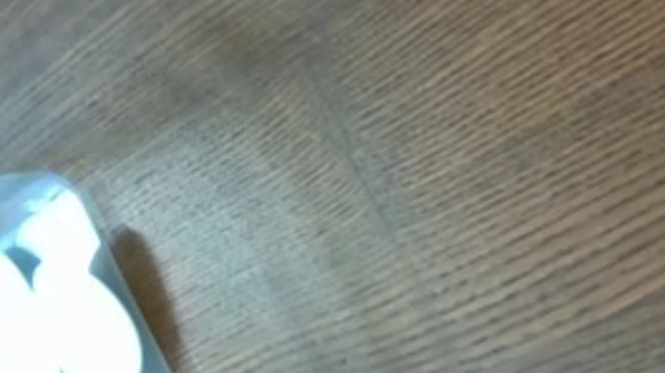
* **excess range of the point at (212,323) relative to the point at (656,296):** 6.6 centimeters
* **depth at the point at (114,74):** 26.2 centimeters
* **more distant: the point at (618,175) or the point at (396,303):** The point at (396,303)
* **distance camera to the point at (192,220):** 26.1 centimeters
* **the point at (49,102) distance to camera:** 27.7 centimeters
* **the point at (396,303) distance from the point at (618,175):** 7.3 centimeters
